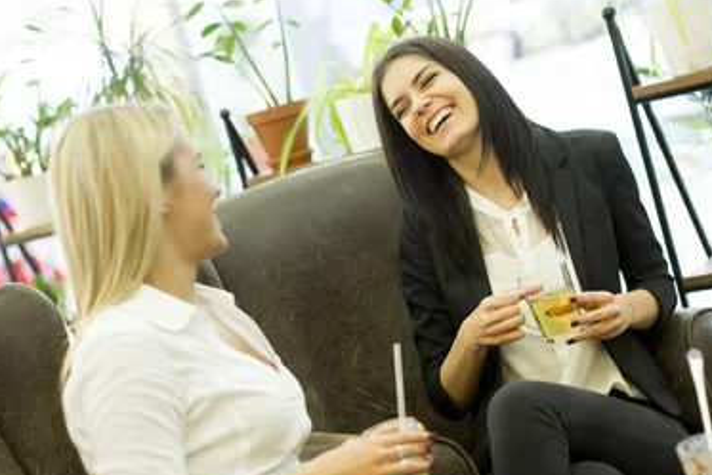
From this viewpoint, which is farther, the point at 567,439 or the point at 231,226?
the point at 231,226

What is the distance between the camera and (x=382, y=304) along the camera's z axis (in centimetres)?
275

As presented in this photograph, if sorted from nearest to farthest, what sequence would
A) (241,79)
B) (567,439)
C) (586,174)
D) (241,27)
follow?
(567,439), (586,174), (241,27), (241,79)

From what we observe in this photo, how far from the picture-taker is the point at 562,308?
2226 millimetres

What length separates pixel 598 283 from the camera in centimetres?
249

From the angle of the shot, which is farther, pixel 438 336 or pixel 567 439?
pixel 438 336

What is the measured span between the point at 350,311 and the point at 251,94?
186 centimetres

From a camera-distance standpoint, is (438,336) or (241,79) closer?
(438,336)

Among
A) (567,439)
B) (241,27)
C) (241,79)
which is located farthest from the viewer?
(241,79)

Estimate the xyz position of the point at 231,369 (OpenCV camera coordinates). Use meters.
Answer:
(-0.18, 0.19, 1.87)

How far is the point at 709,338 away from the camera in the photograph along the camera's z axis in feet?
7.92

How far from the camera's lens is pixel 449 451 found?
226cm

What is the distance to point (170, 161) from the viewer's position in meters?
1.86

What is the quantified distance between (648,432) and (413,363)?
627 mm

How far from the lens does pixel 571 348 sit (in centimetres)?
245

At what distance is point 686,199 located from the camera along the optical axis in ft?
10.6

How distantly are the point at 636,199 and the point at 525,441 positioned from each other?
0.67 m

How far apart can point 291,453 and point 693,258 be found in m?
2.23

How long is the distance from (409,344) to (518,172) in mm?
453

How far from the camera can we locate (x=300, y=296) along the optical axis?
273 centimetres

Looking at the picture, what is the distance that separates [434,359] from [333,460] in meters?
0.80

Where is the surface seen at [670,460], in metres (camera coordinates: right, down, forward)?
(0.54, 0.38, 2.24)

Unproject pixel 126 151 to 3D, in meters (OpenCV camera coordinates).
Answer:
(-0.31, -0.12, 1.81)
